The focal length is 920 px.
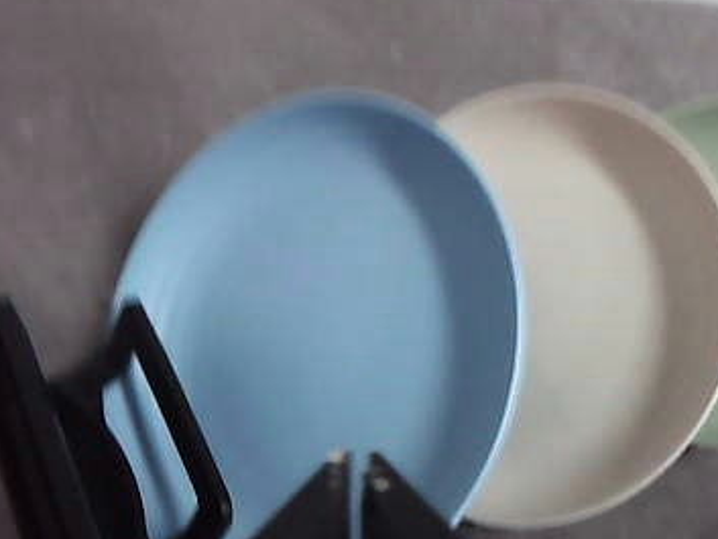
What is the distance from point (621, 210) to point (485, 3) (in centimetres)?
52.2

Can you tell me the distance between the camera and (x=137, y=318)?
0.373 m

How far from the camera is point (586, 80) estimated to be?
2.703 ft

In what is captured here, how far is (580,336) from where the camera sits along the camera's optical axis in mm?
402

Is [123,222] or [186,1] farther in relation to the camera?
[186,1]

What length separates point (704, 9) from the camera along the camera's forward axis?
1070mm

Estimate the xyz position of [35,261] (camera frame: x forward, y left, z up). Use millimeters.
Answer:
(469, 164, 4)

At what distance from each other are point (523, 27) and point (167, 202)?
555 mm

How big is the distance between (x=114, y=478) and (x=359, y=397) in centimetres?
10.3

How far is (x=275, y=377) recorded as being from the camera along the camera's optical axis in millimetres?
384

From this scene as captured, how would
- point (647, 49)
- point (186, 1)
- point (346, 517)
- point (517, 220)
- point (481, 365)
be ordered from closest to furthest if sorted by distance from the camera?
1. point (346, 517)
2. point (481, 365)
3. point (517, 220)
4. point (186, 1)
5. point (647, 49)

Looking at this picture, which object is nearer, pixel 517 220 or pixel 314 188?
pixel 314 188

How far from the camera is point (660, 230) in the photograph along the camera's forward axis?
38.9cm

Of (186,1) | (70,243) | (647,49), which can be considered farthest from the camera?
(647,49)

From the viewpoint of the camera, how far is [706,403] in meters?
0.353

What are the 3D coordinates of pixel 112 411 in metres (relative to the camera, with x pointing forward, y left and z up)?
(0.391, 0.105, -0.061)

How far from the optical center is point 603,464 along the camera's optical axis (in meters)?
0.375

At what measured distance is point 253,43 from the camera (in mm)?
688

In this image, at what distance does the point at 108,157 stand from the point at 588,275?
0.291 meters

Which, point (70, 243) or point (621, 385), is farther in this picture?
point (70, 243)

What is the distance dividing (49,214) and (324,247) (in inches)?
7.41

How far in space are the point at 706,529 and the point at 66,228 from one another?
0.379 metres

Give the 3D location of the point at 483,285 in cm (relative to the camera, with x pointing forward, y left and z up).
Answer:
(34.2, -4.6, -0.6)
